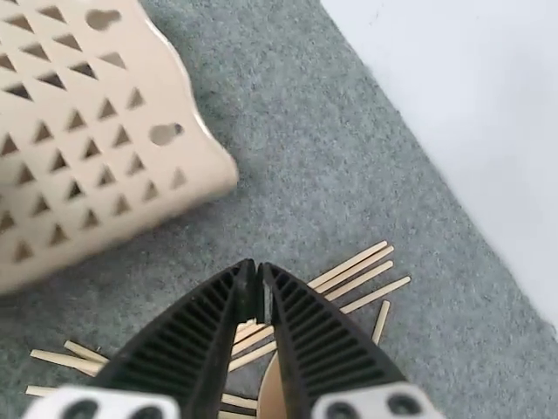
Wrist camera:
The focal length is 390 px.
In this image, the depth of the spot at pixel 257,112 is roughly 317 mm.
The spot at pixel 262,285 is at a depth of 123 mm.
The spot at pixel 417,53 sits 335 mm from the camera.
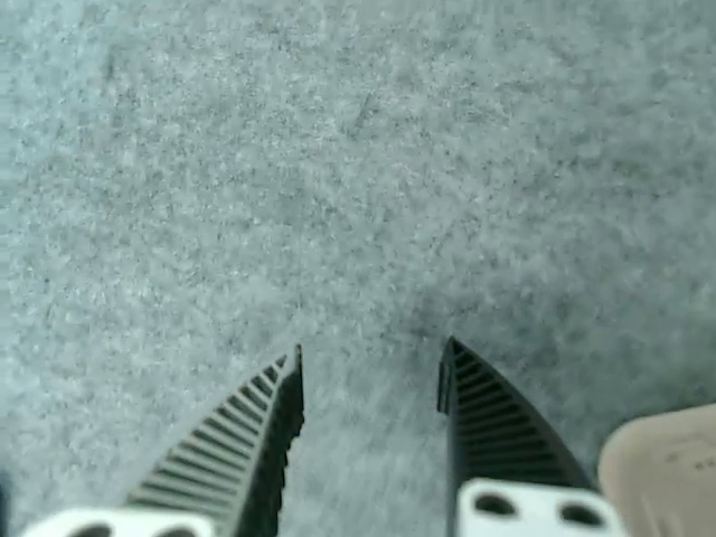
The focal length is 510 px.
In this image, the depth of the spot at pixel 129,299 is roughly 176 mm.
The spot at pixel 342,208 is at a depth of 173 mm.
The spot at pixel 637,74 sits 169 mm from the camera.
